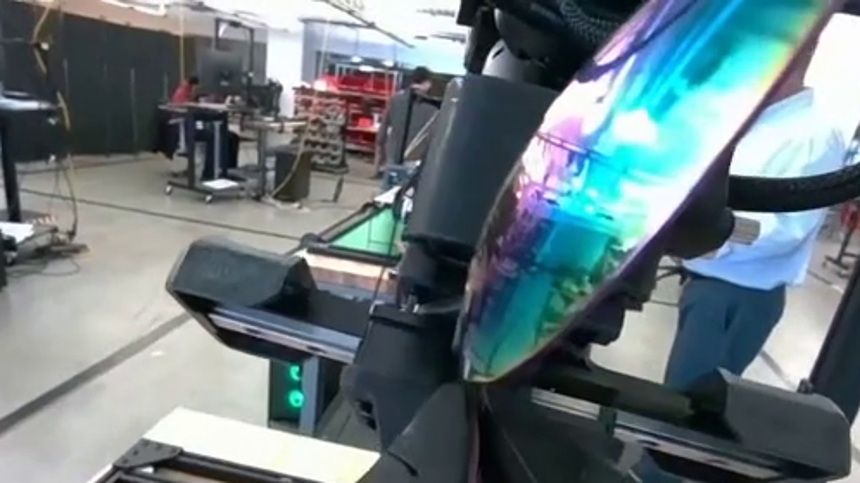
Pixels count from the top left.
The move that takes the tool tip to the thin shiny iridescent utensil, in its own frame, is 1.0 in right, 2.2 in up and 0.0 in back.
